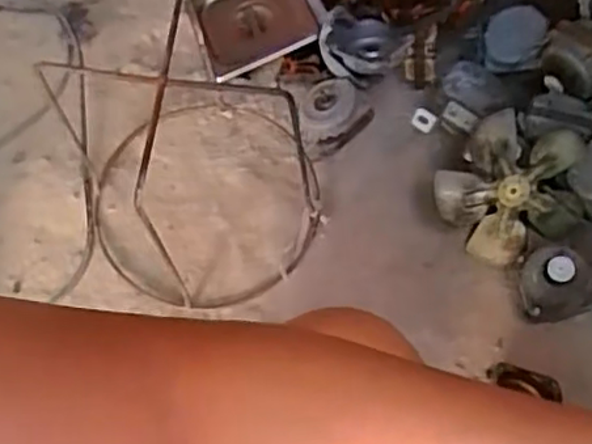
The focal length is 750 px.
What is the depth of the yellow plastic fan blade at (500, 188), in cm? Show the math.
Endpoints: (507, 109), (507, 267)
Physical span ≈ 19.0 cm
Apparent span = 267 − 109 = 158 px
Depth = focal length × physical span / apparent span = 750 × 19.0 / 158 = 90.2 cm
